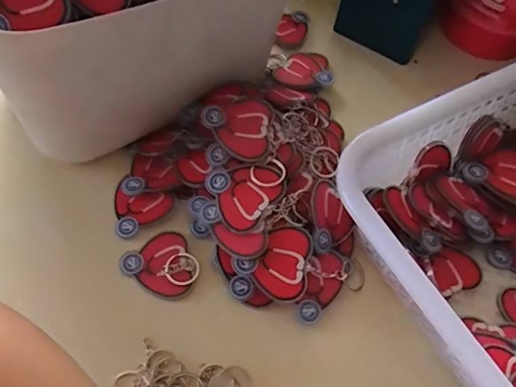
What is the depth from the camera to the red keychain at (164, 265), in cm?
35.8
